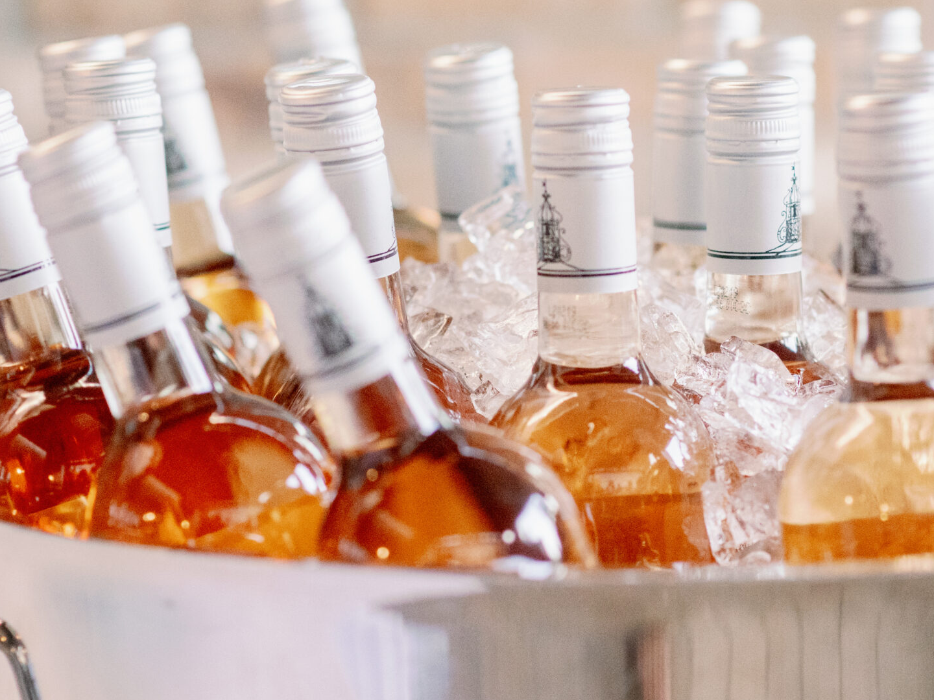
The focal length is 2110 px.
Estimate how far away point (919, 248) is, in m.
0.570
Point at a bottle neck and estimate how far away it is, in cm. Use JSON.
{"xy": [378, 409], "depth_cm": 57.1}
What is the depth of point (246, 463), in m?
0.596
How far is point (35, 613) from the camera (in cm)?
55.8
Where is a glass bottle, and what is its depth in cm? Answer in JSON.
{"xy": [600, 348], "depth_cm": 65.5}
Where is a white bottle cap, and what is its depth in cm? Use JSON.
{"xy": [314, 277], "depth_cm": 54.0}
